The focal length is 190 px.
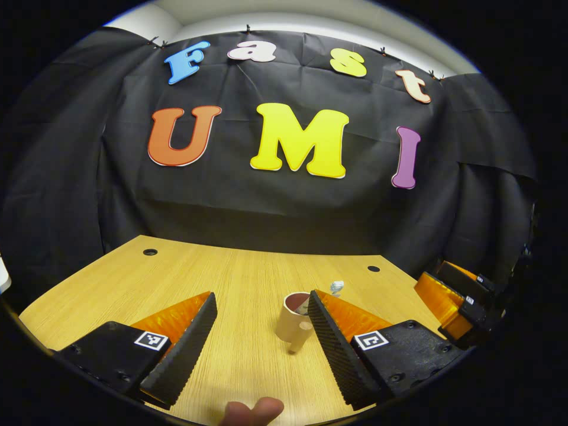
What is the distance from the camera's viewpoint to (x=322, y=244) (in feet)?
2.357

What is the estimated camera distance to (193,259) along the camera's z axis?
53.3 cm

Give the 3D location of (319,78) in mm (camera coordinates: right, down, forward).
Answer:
(161, -618, 577)

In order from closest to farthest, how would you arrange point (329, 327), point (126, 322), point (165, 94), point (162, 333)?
point (162, 333) < point (329, 327) < point (126, 322) < point (165, 94)

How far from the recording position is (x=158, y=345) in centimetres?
5.0

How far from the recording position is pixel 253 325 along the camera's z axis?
30.5cm

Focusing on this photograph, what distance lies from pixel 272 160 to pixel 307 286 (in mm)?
467

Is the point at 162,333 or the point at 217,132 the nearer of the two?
the point at 162,333

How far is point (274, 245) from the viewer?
0.696 meters

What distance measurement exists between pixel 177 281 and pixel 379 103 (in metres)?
1.043

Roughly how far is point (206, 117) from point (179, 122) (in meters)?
0.110

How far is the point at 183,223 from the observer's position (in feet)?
2.070

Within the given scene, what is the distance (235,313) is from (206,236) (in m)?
0.398

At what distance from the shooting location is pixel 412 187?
672 millimetres

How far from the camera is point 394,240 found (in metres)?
0.730

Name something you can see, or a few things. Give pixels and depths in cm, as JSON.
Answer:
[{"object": "cup", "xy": [294, 319], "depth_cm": 25.7}]

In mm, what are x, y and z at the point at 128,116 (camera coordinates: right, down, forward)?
(-616, -461, 471)

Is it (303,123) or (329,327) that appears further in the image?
(303,123)
